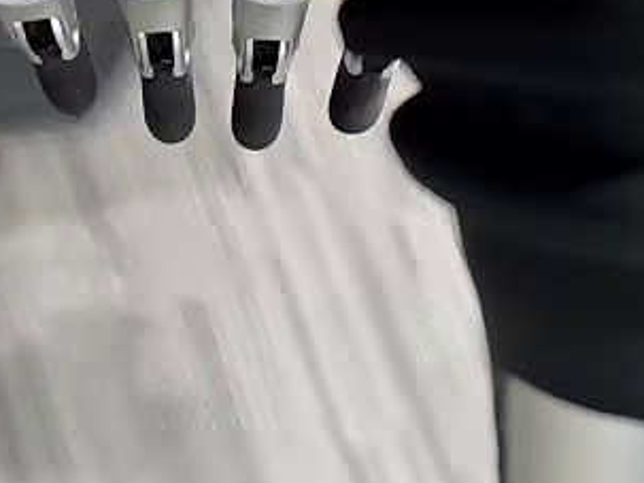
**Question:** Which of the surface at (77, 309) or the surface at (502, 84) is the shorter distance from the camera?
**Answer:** the surface at (502, 84)

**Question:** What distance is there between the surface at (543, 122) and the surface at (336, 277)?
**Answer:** about 785 mm

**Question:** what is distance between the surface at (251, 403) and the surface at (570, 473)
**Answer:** about 664 mm

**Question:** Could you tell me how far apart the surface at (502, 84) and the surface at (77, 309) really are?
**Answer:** about 623 mm

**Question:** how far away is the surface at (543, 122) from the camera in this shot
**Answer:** about 69 mm

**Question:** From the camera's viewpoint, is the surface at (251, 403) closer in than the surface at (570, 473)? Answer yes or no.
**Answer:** no

